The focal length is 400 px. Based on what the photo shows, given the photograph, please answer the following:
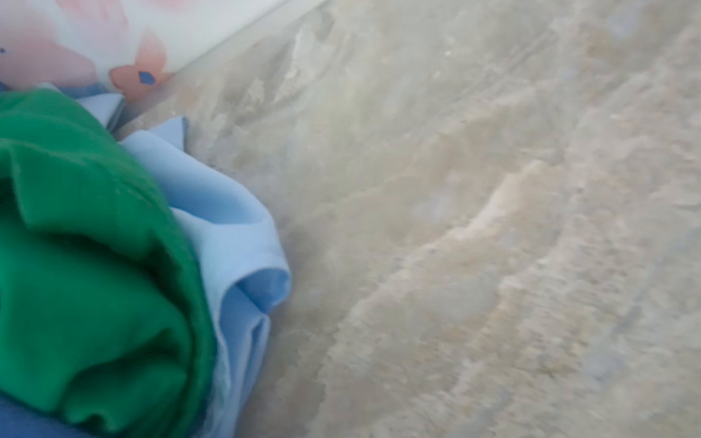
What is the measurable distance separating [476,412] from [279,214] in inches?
3.28

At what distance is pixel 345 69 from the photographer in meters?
0.15

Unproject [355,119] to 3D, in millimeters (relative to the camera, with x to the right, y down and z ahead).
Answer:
(0, -30, 139)

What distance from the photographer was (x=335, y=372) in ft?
0.38

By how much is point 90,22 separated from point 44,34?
2.3cm

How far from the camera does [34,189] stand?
0.07m

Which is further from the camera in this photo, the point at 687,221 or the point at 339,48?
the point at 339,48

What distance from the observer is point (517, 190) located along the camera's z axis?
0.373 feet

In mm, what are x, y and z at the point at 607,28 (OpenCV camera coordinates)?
(65, -44, 118)

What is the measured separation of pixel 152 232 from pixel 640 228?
113 mm

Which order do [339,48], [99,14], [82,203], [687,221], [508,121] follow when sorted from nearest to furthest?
[82,203] → [687,221] → [508,121] → [339,48] → [99,14]

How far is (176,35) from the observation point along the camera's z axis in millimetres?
192

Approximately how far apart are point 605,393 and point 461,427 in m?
0.03

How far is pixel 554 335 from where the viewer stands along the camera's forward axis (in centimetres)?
10.0

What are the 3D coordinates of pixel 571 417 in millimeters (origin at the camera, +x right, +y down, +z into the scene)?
(50, 43, 94)

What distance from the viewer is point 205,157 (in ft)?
0.53

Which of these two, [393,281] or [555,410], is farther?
[393,281]

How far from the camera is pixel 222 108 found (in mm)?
164

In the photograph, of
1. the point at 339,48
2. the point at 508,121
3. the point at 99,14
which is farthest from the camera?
the point at 99,14

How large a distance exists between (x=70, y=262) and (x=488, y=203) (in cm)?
10.4

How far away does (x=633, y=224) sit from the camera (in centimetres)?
10.3

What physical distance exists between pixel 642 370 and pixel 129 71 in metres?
0.23
